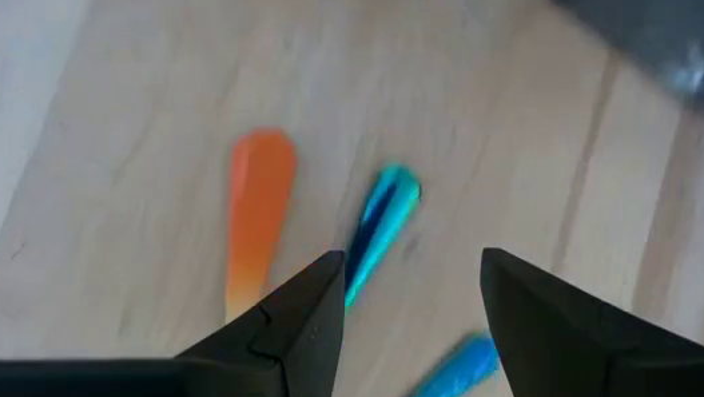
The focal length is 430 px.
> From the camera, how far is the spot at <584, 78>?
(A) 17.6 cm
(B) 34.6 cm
A
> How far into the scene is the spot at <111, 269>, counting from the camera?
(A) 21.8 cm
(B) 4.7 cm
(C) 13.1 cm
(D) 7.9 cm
C
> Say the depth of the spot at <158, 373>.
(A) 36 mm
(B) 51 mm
A
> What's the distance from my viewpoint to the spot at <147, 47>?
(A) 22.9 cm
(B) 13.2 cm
B
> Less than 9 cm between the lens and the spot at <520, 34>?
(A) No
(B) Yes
A
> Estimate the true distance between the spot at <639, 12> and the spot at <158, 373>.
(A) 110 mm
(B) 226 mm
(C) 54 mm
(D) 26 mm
B
